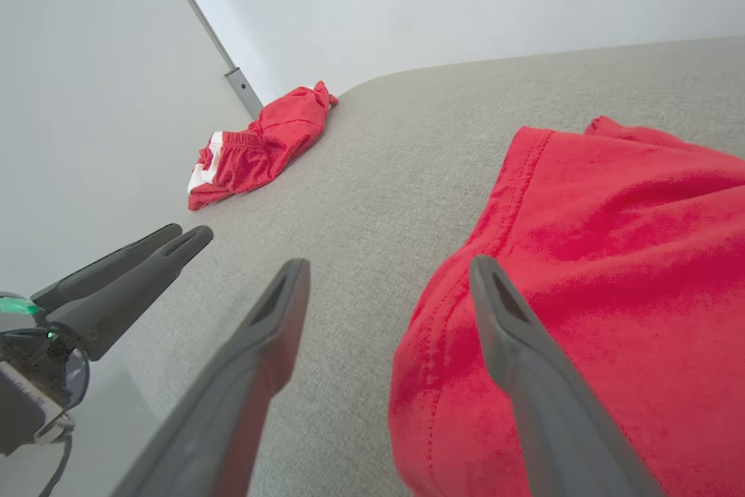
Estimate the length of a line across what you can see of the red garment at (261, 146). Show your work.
True size ≈ 18.8 cm
Edge pixels: (188, 187), (329, 110)
Apparent size = √((329 − 188)² + (187 − 110)²) = 161 px
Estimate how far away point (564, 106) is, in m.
0.294
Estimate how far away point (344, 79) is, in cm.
90.7
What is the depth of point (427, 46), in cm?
71.4
